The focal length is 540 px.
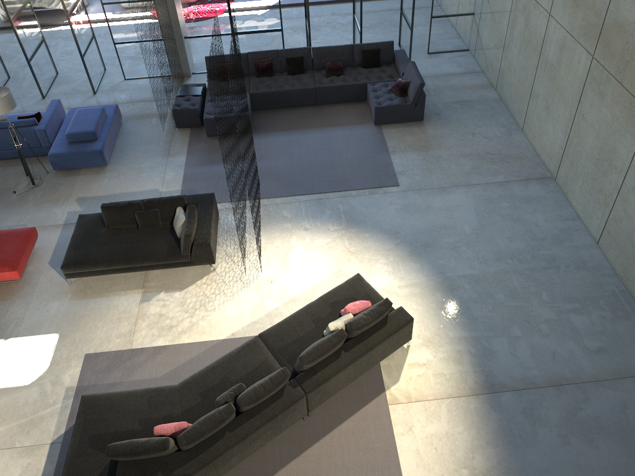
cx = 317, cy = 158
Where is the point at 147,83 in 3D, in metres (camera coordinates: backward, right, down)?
(-11.93, -3.73, -1.64)

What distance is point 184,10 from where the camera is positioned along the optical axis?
1127 centimetres

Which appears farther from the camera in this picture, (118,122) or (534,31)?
(118,122)

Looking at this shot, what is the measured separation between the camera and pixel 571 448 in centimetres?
570

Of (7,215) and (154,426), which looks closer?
(154,426)

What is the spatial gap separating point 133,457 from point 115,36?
28.6 ft

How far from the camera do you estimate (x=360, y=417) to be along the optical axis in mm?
6044

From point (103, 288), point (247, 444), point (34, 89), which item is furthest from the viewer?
point (34, 89)

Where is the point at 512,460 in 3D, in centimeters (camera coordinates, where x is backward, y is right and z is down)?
(-564, 202, 313)

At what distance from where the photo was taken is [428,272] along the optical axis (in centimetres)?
758

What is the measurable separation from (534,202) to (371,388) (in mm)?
4076

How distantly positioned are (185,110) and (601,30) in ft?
23.0

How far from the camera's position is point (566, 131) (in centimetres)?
840

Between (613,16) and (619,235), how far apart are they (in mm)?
2877

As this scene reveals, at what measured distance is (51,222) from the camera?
869 centimetres

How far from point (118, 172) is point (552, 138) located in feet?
24.3

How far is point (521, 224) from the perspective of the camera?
820 centimetres

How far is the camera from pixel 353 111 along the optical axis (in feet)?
35.2

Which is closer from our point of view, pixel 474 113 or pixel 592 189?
pixel 592 189

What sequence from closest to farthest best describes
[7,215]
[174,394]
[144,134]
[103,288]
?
1. [174,394]
2. [103,288]
3. [7,215]
4. [144,134]

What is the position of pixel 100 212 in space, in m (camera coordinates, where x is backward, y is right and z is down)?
(-8.25, -3.29, 0.82)

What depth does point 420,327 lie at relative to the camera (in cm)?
690

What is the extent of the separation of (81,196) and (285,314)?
4.31 m
